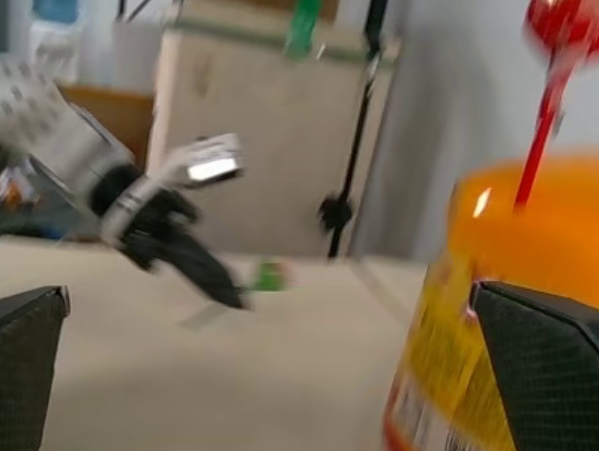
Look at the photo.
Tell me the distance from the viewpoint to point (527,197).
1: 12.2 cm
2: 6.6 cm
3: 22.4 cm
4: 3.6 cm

3: 22.4 cm

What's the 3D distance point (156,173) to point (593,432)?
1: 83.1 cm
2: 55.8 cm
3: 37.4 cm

3: 37.4 cm

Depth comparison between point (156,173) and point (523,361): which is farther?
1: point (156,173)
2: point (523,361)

1: point (156,173)

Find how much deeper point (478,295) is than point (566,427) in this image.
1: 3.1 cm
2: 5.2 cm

1: 3.1 cm

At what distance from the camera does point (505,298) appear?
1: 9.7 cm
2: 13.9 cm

1: 9.7 cm

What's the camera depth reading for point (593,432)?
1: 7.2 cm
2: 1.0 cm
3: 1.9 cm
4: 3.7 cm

1: 7.2 cm

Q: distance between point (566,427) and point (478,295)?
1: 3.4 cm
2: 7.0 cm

1: 3.4 cm

